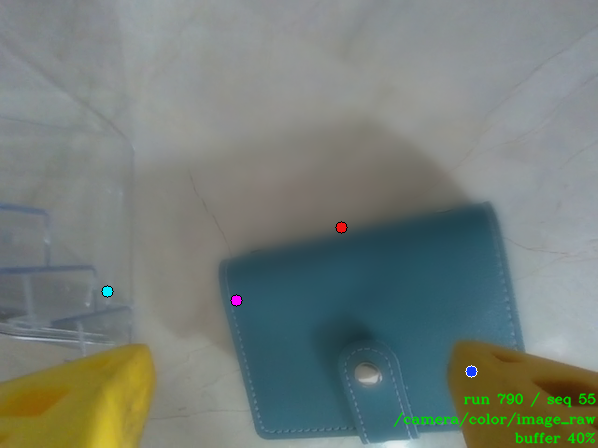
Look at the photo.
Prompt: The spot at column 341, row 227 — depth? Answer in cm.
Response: 15.0

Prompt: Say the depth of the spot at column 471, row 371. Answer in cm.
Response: 8.3

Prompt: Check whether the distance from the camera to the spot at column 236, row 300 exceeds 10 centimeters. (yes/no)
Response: Yes.

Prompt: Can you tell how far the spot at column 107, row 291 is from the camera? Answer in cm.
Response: 18.2

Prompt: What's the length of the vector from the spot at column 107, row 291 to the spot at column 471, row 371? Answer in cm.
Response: 16.6

